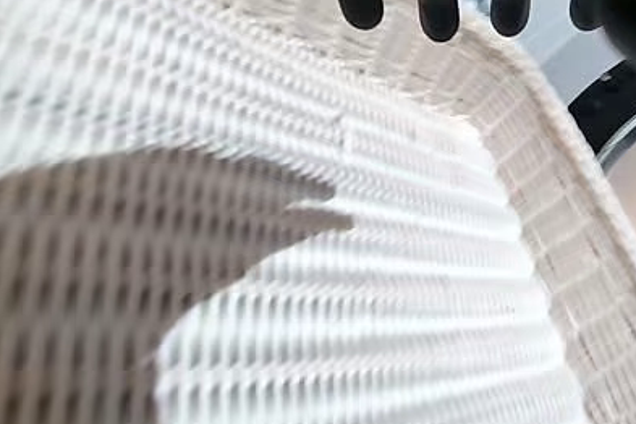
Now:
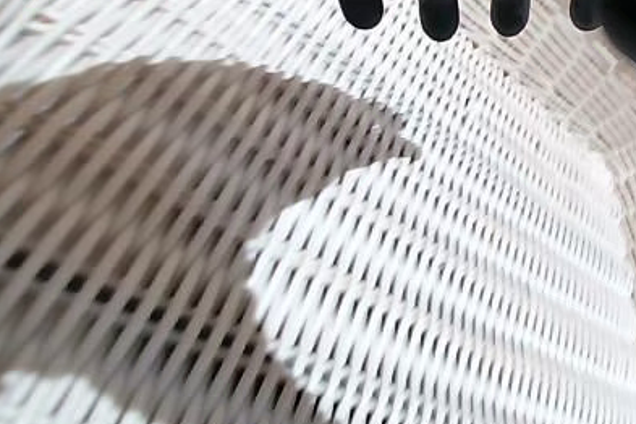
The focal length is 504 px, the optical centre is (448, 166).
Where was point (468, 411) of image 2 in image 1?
[429, 416]
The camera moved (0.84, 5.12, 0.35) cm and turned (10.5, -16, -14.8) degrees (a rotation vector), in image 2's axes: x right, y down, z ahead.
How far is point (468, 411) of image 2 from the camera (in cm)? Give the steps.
In image 1: (429, 416)
Lens distortion: small
With the camera's turn undone = (429, 416) rotated by (-10.5, 16, 14.8) degrees = (491, 551)
Parallax in y = 551 - 411 = 140 px
Pixels from centre = 551 - 166 = 385 px
Depth = (focal length × move down - pixels from centre × move ahead) / parallax = (504 × 5.12 - 385 × 0.35) / 140 = (2580.48 - 134.75) / 140 = 2445.73 / 140 = 17.5 cm
